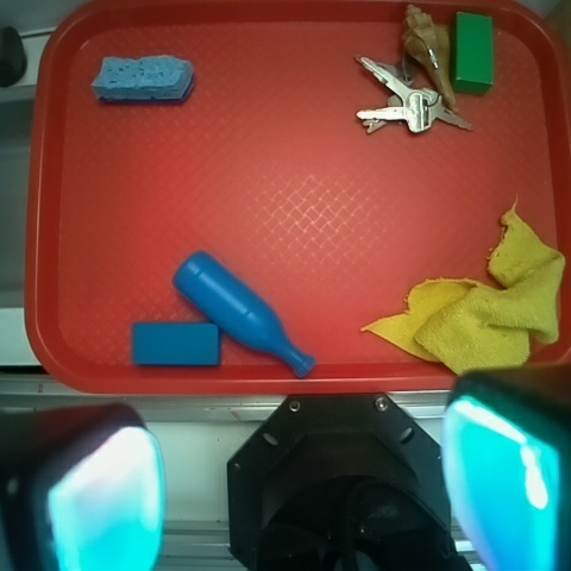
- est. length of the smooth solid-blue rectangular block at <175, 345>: 6.2 cm
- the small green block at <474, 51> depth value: 28.5 cm
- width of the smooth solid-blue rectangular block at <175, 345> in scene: 3.0 cm
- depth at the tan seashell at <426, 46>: 27.8 cm
